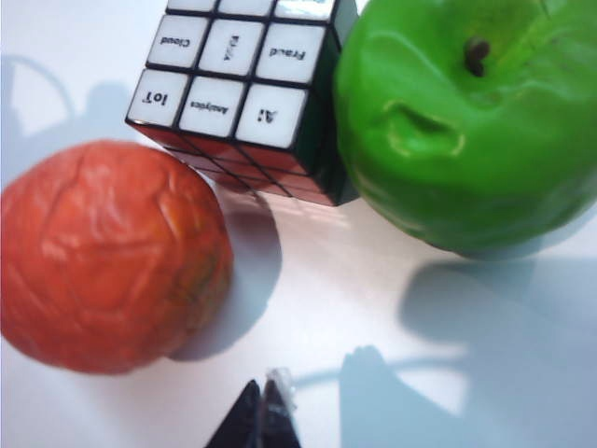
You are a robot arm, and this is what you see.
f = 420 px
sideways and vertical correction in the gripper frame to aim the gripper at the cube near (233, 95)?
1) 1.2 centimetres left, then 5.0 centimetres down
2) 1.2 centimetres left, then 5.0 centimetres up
2) 1.2 centimetres left, then 5.0 centimetres up
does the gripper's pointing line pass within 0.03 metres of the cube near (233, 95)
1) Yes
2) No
2) No
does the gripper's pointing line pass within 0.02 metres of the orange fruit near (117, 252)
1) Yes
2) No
2) No
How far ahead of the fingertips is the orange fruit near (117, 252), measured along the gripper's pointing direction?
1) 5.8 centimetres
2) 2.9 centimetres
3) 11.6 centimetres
2) 2.9 centimetres
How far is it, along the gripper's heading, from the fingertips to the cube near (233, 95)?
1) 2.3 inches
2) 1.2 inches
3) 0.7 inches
1) 2.3 inches
